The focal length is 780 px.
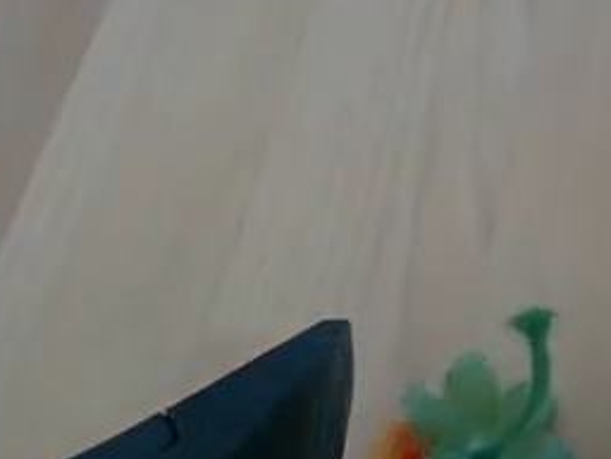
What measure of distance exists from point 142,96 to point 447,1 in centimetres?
6.5

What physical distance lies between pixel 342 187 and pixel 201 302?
0.03 meters

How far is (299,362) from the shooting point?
8.9 centimetres

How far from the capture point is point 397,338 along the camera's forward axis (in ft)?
0.43

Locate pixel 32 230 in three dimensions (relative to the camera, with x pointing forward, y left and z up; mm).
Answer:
(161, 51, 0)

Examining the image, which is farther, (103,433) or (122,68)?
(122,68)

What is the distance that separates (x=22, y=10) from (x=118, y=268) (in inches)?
2.70

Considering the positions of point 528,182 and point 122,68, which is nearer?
point 528,182

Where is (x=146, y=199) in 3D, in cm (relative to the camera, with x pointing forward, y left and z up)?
(15.7, 2.9, 0.6)

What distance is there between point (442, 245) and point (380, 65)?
4.1 centimetres

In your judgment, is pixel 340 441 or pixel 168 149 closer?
pixel 340 441

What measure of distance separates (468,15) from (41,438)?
111 mm

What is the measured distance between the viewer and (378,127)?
14.9cm

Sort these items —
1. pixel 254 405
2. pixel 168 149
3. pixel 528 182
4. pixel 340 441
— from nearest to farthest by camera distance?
pixel 254 405, pixel 340 441, pixel 528 182, pixel 168 149

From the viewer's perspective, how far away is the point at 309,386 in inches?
3.41

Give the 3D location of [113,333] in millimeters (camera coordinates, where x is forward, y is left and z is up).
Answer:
(148, 33, -18)

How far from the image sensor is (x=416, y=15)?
0.513 feet

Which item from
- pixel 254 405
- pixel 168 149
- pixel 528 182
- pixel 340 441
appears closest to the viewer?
pixel 254 405

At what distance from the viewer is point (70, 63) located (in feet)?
0.57

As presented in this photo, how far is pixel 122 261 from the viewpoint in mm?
153

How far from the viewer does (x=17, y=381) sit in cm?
14.9

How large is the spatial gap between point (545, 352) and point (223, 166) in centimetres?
7.1

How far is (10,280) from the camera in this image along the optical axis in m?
0.16
